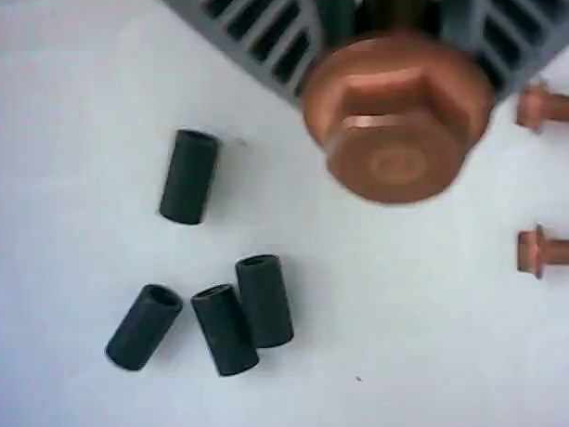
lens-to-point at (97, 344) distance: 283 mm
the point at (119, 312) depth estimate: 288 mm
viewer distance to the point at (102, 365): 283 mm
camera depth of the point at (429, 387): 323 mm
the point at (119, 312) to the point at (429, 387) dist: 234 mm
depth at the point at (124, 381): 284 mm
